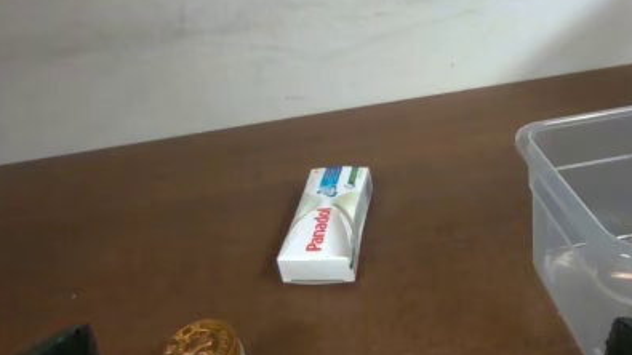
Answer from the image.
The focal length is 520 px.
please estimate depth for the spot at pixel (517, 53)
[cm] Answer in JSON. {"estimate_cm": 58.8}
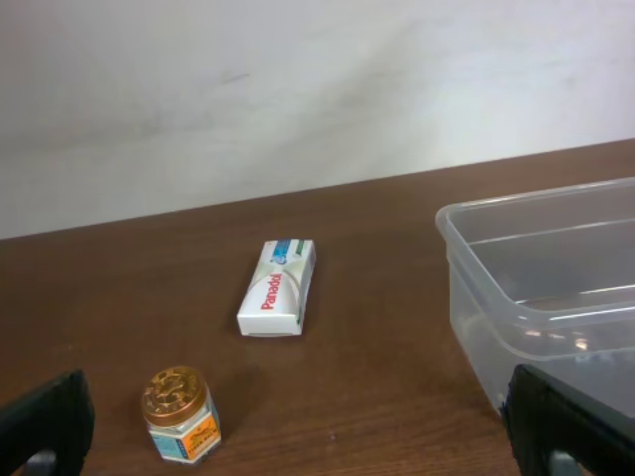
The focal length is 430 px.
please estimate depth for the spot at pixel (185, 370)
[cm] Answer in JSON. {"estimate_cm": 26.7}
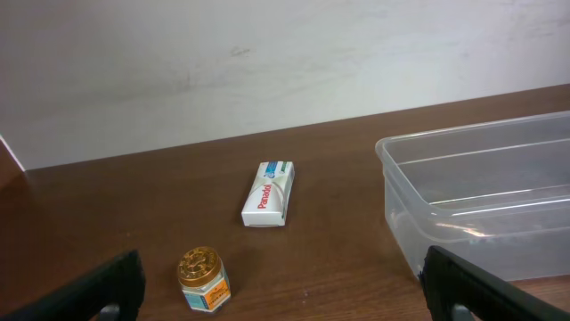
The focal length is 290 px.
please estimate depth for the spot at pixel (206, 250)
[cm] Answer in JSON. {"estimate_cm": 27.0}
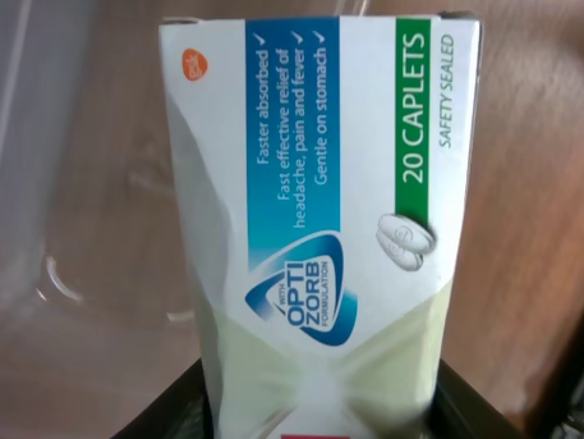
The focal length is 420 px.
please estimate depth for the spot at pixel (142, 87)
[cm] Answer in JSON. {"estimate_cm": 25.0}
